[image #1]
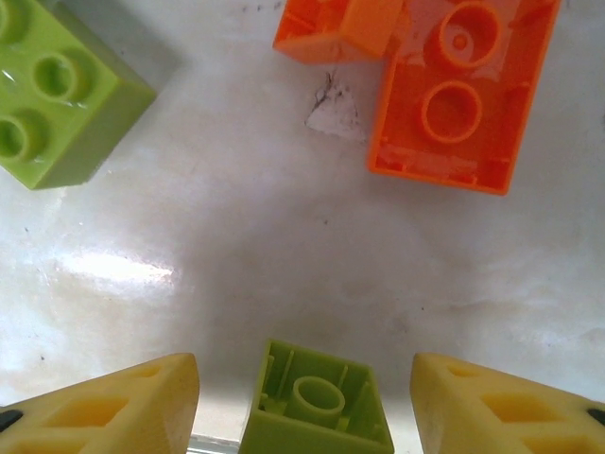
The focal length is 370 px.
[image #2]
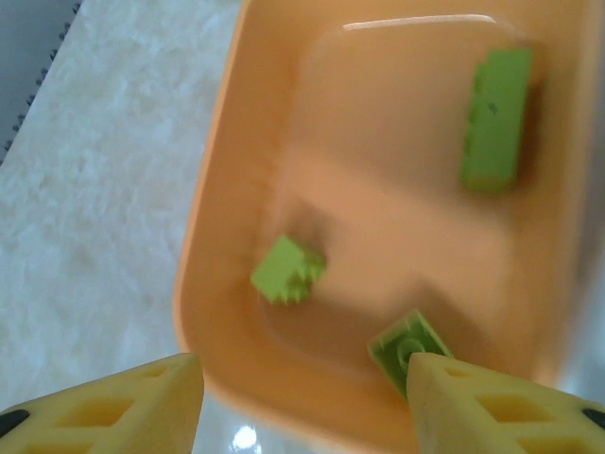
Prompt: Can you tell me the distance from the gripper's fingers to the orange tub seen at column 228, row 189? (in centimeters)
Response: Distance is 13.3 centimeters.

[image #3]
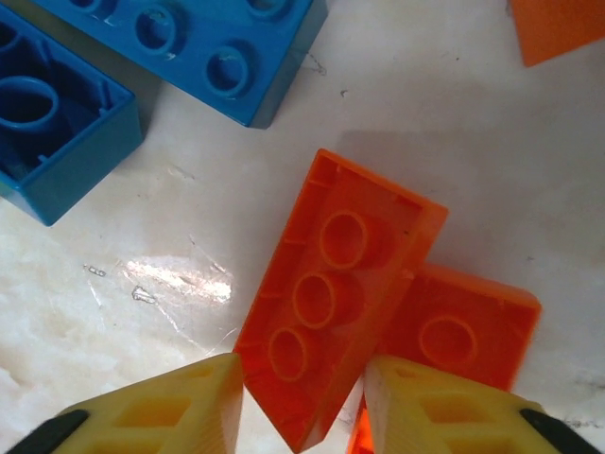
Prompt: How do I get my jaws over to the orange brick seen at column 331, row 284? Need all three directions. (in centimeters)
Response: Travel 0.5 centimeters to the right, 2.9 centimeters up and 0.4 centimeters back.

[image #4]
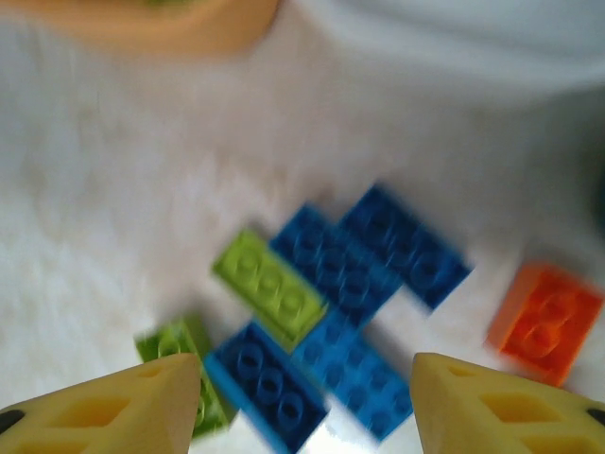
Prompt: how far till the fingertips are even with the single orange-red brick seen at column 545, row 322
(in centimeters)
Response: That'd be 6.9 centimeters.

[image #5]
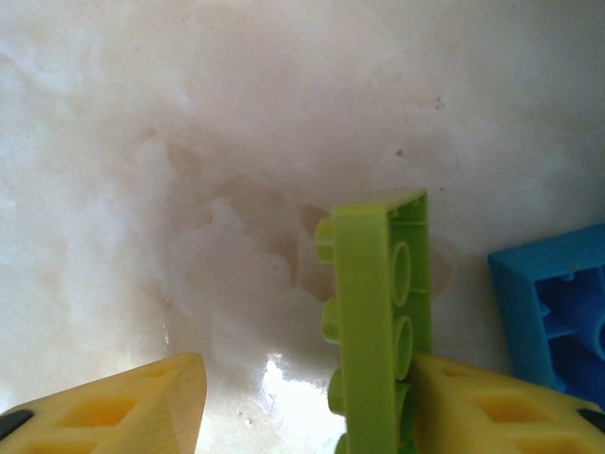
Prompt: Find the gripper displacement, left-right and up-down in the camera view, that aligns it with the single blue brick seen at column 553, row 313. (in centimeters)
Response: 5.1 centimeters to the right and 2.4 centimeters up to line up with the single blue brick seen at column 553, row 313.

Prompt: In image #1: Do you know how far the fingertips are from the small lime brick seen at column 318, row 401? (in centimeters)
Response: The gap is 0.9 centimeters.

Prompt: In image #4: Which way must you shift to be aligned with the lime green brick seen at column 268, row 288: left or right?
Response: Left for the lime green brick seen at column 268, row 288.

